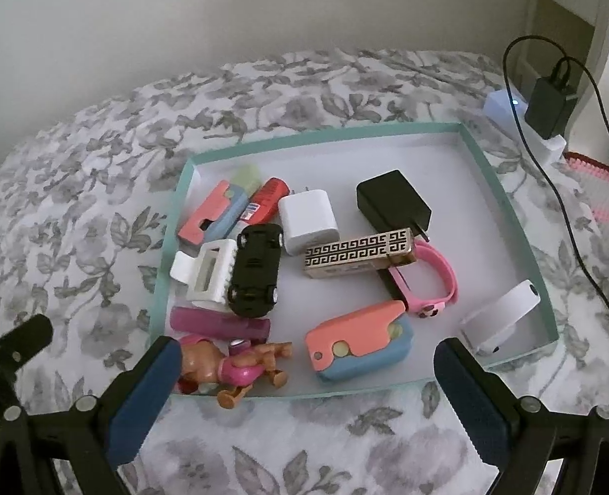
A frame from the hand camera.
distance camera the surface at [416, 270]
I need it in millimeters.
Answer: 226 millimeters
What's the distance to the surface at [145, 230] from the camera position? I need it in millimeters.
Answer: 292 millimeters
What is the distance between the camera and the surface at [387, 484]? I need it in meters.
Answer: 0.150 meters
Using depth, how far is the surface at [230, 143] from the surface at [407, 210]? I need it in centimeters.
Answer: 21.6 centimeters
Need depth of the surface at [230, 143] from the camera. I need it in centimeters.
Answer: 33.0 centimeters
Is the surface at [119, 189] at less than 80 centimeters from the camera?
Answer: yep
